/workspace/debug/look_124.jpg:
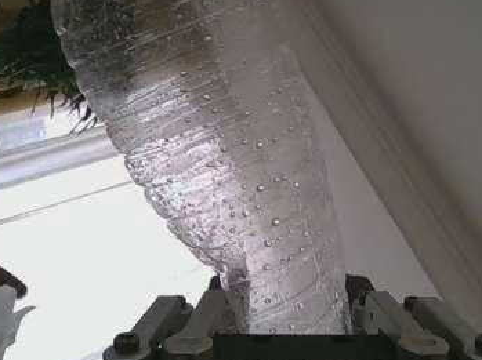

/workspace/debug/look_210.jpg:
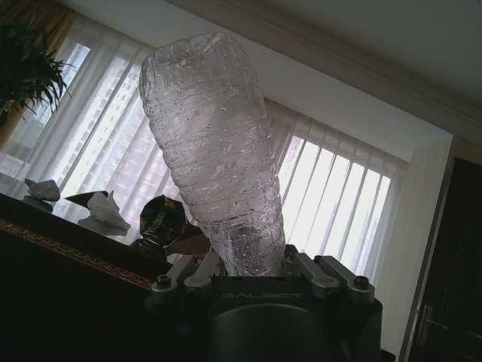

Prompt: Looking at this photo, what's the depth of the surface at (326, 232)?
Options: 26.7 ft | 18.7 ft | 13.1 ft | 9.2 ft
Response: 9.2 ft

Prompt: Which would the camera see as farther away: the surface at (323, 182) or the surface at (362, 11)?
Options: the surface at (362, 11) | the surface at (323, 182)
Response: the surface at (323, 182)

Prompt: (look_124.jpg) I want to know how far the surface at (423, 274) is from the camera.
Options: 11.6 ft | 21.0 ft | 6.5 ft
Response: 6.5 ft

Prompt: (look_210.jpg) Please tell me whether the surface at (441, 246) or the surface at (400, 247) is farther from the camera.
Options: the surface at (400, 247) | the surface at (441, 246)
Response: the surface at (400, 247)

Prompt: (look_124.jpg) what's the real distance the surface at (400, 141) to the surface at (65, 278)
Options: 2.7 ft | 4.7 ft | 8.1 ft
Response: 4.7 ft

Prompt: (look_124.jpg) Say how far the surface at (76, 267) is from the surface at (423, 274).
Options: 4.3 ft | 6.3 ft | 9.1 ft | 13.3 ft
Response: 4.3 ft

